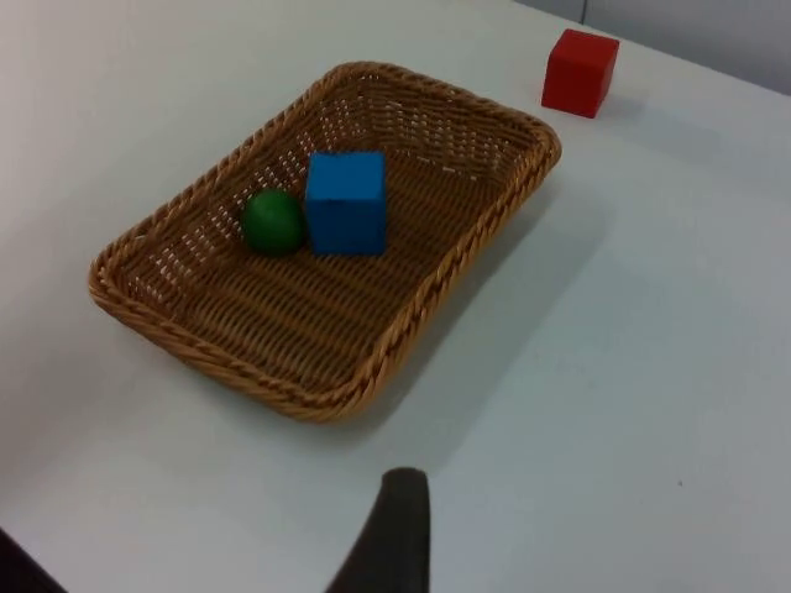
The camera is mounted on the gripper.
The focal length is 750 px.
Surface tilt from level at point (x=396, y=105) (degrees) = 74
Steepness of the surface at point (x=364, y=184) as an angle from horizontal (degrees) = 1
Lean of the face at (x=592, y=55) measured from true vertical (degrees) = 88
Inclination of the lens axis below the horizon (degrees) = 48
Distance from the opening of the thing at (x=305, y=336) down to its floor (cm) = 5.2
